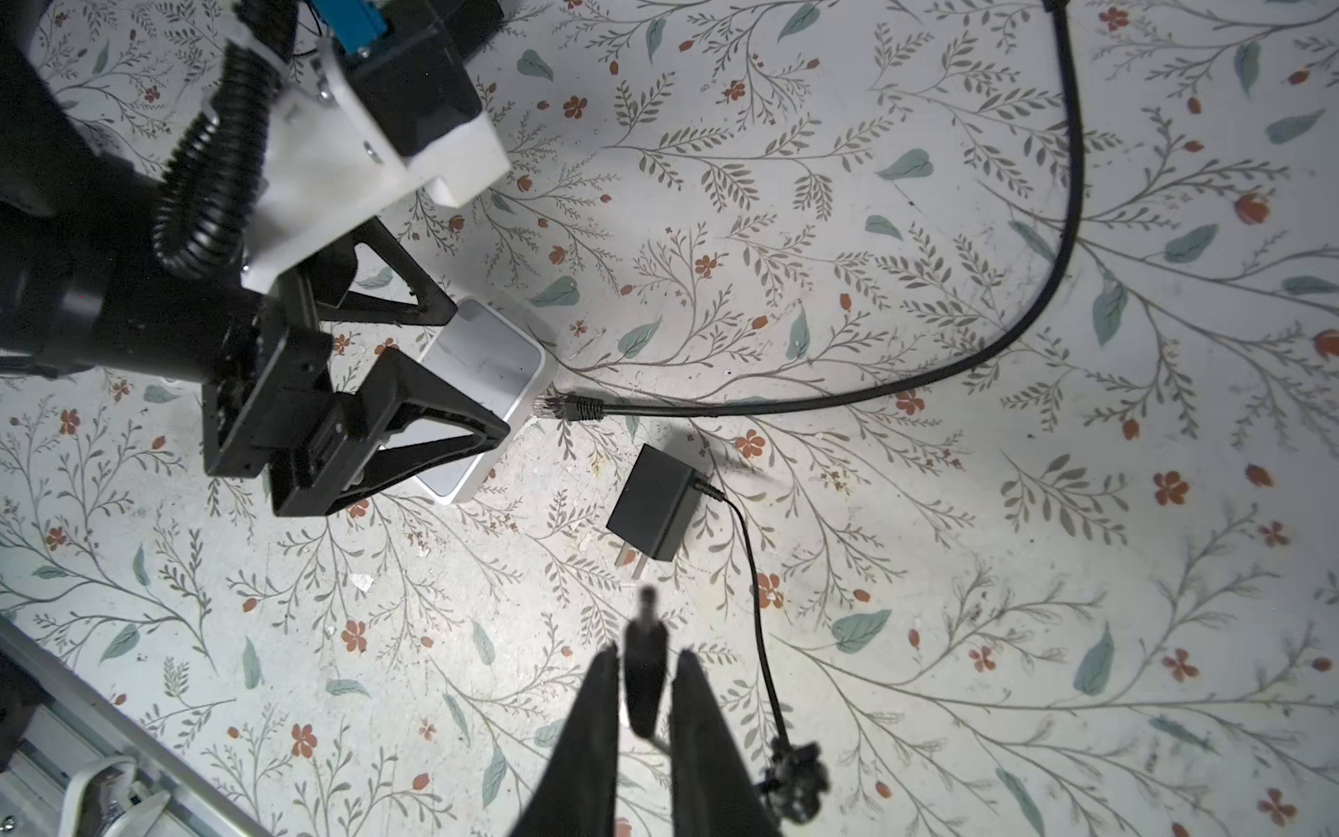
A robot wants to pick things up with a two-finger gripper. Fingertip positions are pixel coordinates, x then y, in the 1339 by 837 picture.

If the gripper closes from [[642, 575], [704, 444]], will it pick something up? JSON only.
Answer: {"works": true}

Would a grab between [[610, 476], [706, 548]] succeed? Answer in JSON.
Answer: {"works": true}

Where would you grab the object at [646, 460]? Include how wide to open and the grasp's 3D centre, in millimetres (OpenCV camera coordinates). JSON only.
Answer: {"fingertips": [[603, 532], [727, 478]], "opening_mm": 76, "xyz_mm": [11, 52, 266]}

